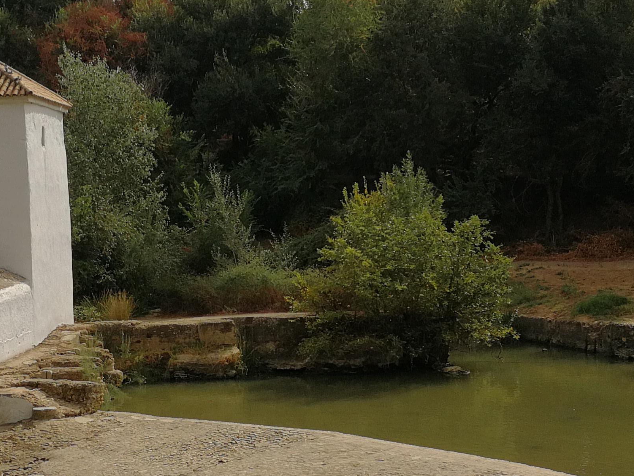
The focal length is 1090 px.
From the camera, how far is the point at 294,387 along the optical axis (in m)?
16.7

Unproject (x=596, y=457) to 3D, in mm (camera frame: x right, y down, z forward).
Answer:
(3025, 2378, 11822)

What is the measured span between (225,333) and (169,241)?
4.65 m

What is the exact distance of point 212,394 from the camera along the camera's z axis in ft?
53.2

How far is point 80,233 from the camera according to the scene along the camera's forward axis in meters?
21.0

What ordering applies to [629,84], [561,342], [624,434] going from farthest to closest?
[629,84]
[561,342]
[624,434]

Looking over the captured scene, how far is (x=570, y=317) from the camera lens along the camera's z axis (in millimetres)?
20048

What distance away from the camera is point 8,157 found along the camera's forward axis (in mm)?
14281

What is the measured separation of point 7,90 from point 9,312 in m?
2.92

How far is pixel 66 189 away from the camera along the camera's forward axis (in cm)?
1667

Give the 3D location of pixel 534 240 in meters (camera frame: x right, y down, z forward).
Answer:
(5.34, 0.08, 27.09)

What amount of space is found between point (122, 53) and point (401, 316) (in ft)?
59.3

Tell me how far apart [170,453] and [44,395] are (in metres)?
2.11

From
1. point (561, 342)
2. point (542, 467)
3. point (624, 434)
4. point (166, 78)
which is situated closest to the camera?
point (542, 467)

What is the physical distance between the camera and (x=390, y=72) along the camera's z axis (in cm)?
2670

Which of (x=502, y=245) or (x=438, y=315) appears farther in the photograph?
(x=502, y=245)

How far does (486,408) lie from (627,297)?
661cm

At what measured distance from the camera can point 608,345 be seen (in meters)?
18.5

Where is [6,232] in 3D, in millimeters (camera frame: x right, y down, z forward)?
(-4127, -75, 14355)

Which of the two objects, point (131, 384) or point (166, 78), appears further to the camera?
point (166, 78)

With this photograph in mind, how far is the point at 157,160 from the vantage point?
1063 inches

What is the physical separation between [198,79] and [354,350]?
634 inches

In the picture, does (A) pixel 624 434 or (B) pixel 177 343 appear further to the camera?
(B) pixel 177 343
